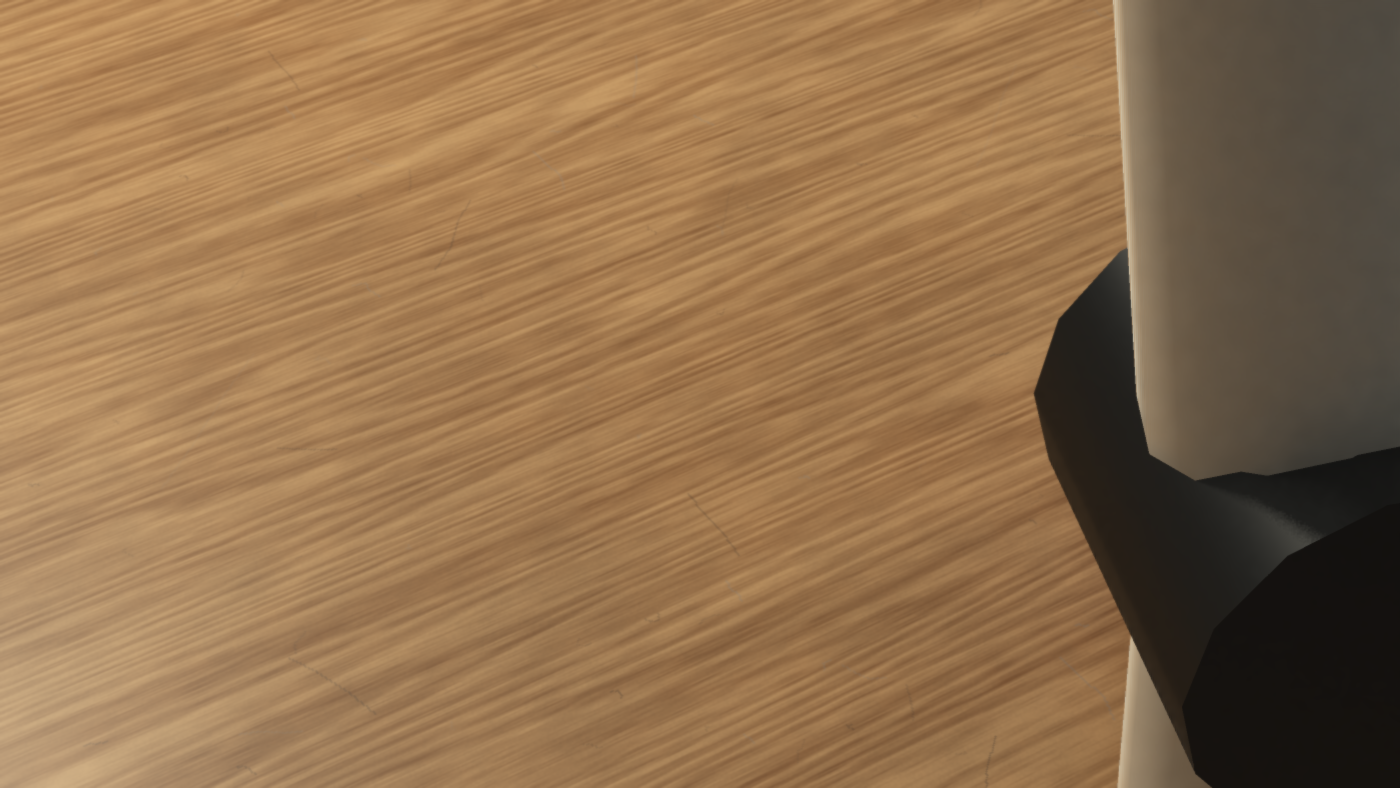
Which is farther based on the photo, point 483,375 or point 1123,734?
point 483,375

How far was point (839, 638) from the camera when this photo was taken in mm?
671

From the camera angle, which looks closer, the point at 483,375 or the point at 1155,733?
the point at 1155,733

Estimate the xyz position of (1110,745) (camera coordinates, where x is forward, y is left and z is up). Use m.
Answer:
(0.639, -0.098, -0.084)

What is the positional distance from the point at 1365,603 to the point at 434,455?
378 mm

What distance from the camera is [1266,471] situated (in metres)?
0.398

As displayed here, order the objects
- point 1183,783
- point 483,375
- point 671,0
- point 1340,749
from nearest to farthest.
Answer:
point 1340,749 → point 1183,783 → point 483,375 → point 671,0

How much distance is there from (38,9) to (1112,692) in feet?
1.561

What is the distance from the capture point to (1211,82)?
35.8 centimetres

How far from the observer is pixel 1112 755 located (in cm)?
63.6

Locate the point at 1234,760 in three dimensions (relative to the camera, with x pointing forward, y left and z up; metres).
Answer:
(0.412, -0.082, -0.056)

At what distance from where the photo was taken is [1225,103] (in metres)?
0.359

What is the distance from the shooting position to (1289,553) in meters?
0.386

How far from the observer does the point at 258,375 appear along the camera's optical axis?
0.763m

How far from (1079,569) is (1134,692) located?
0.228 metres

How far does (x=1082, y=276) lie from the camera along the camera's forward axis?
0.784 m

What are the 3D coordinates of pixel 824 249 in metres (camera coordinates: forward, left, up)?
(0.800, -0.037, 0.043)

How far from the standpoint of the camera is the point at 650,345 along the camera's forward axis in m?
0.767

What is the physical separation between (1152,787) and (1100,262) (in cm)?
34.7

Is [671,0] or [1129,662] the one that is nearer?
[1129,662]

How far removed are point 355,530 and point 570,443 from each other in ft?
0.213

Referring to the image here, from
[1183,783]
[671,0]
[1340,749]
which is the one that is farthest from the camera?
[671,0]

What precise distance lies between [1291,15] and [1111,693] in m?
0.331
